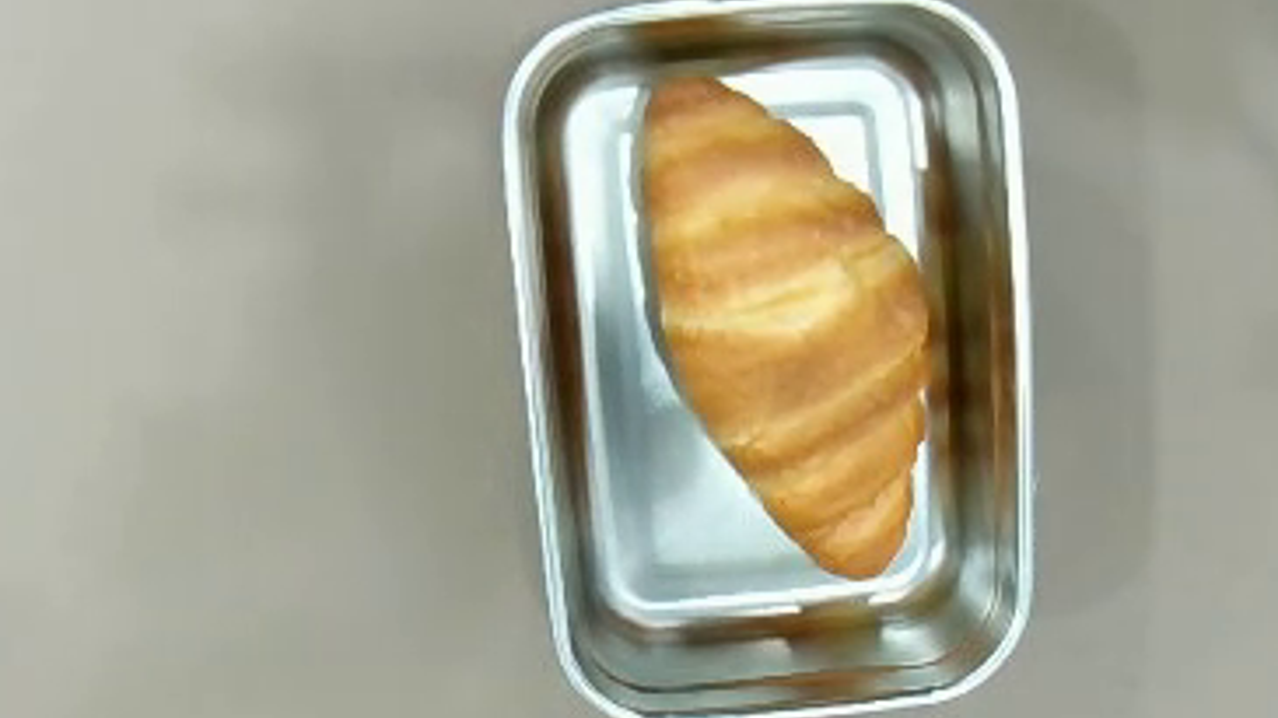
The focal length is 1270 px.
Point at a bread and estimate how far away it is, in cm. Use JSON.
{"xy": [793, 302], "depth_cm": 31.3}
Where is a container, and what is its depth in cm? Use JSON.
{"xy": [691, 614], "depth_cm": 38.3}
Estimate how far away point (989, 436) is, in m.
0.34
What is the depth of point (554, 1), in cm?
34.3
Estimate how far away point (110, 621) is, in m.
0.40
